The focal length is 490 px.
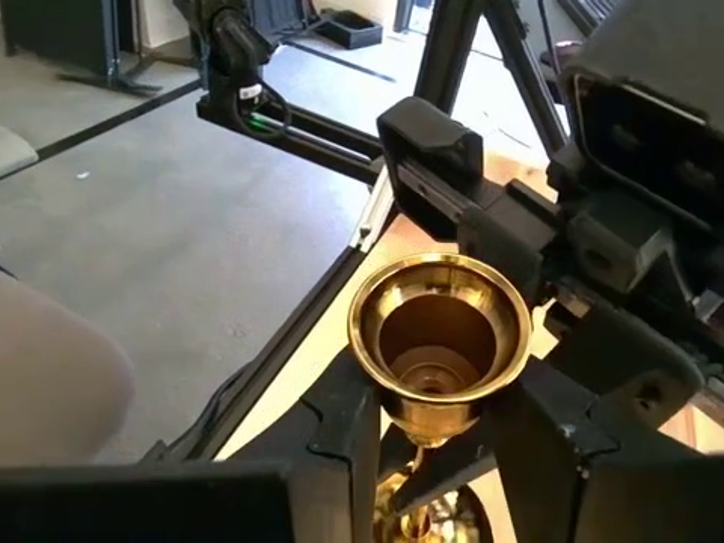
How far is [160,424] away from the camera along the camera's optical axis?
118.7 cm

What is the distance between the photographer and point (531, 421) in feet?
0.235

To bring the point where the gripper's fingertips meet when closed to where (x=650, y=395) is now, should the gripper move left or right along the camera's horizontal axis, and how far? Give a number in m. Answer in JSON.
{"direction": "right", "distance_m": 0.055}

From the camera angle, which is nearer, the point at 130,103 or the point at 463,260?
the point at 463,260

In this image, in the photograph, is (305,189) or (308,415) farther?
(305,189)

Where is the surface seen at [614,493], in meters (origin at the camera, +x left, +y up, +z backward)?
(-0.027, -0.024, -0.051)

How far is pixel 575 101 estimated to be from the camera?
0.105m

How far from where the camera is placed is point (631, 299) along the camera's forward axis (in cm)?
13.0

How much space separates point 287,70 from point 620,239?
2848 mm

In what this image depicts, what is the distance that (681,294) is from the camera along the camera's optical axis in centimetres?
12.0

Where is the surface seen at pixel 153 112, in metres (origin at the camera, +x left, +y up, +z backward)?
(0.921, 0.704, -2.203)

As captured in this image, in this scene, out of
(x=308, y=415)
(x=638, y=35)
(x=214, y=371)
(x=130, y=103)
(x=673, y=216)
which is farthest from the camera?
(x=130, y=103)

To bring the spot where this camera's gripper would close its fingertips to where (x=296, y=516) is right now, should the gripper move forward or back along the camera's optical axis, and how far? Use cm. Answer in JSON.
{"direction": "back", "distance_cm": 7.1}

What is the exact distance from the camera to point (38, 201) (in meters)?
1.668

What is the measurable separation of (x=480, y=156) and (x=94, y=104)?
7.860 feet

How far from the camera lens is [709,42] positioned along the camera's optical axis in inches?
3.43

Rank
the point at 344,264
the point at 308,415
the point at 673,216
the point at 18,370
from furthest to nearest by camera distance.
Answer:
the point at 18,370
the point at 344,264
the point at 673,216
the point at 308,415

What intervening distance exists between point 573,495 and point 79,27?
2.666 m

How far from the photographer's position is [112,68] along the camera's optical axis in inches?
88.25

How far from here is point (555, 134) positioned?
43.4 centimetres

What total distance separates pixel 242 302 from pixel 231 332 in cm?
11.6

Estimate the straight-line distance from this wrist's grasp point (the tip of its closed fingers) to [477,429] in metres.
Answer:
0.029

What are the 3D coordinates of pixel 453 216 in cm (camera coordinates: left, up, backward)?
(-3.2, 1.9, -16.9)

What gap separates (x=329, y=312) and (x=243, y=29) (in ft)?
1.042

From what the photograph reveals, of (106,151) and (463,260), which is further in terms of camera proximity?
(106,151)

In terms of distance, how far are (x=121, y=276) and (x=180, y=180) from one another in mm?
527

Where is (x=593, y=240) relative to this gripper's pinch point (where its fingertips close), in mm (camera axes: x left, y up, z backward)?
(-41, 26, -11)
